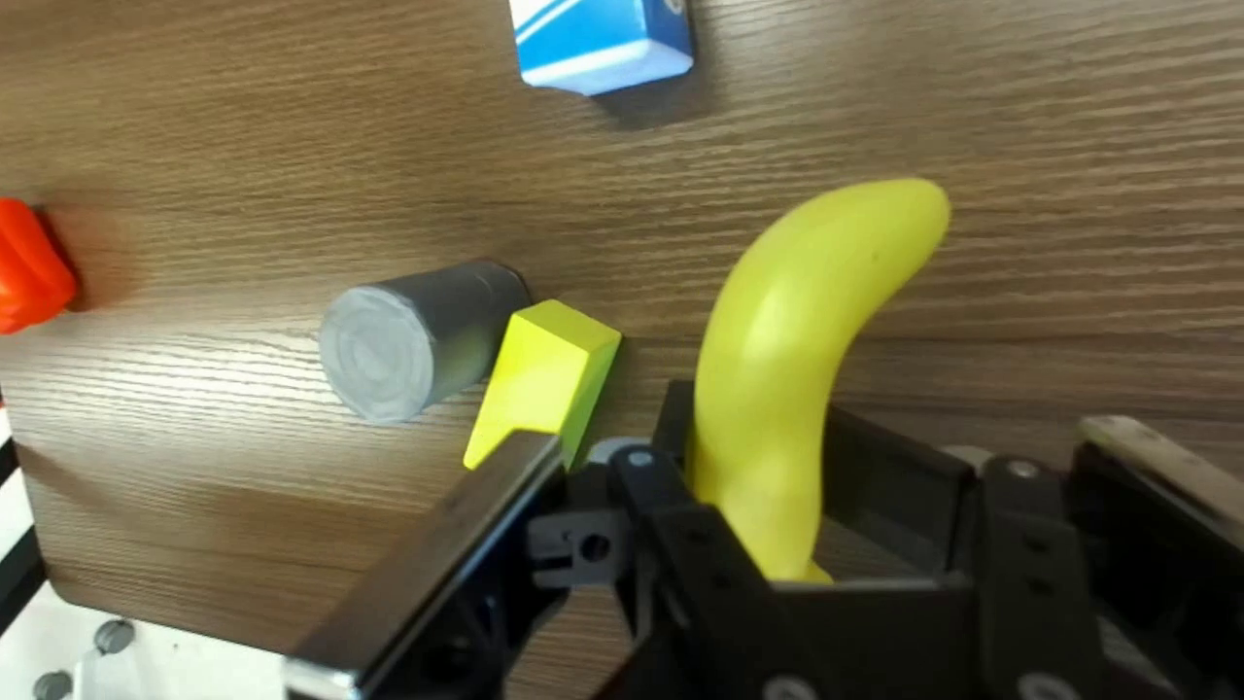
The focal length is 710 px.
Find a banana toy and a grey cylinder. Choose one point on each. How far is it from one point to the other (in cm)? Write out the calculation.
Banana toy: at (786, 322), depth ~ 14.0 cm
Grey cylinder: at (427, 334), depth ~ 20.9 cm
Difference in the image plane ~ 9.0 cm
Depth difference = 20.9 - 14.0 = 6.9 cm
Distance = sqrt(difference in the image plane**2 + depth difference**2) = sqrt(9.0**2 + 6.9**2) = 11.3 cm
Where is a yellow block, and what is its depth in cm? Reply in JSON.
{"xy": [533, 375], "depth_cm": 23.5}
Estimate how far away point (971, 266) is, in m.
0.21
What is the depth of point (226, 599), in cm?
37.2
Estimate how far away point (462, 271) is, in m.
0.25
